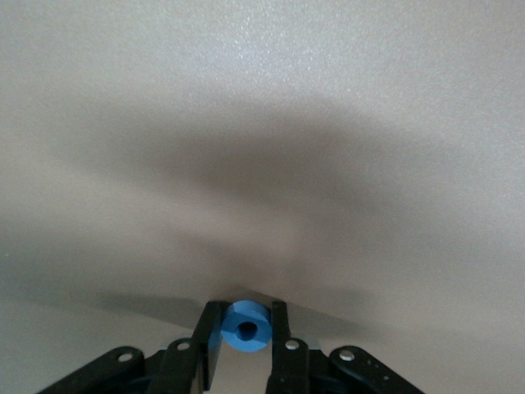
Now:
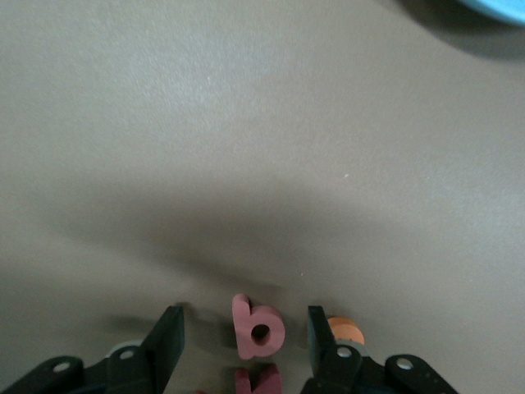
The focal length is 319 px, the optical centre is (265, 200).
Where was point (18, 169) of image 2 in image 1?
[481, 357]
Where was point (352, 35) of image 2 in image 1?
out of view
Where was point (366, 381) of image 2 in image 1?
on the gripper
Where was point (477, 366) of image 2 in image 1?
out of view
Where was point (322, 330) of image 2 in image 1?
on the gripper
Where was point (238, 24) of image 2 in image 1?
out of view
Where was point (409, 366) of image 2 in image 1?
on the gripper
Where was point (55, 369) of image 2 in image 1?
on the gripper
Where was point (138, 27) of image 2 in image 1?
out of view
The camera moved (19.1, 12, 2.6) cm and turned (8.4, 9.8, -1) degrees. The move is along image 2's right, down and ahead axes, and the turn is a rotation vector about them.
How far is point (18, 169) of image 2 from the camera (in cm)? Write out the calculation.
In image 1: (481, 357)
Lens distortion: small
With the camera's turn undone = (481, 357) rotated by (-8.4, -9.8, 1) degrees = (420, 404)
Parallax in x = 420 − 18 = 402 px
Pixels from centre = 420 − 265 = 155 px
Depth = (focal length × move right − pixels from centre × move ahead) / parallax = (319 × 19.1 − 155 × 2.6) / 402 = (6092.9 − 403) / 402 = 5689.9 / 402 = 14.2 cm
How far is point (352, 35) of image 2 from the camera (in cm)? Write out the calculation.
In image 1: out of view, so can't triangulate
Depth ≈ 14.8 cm
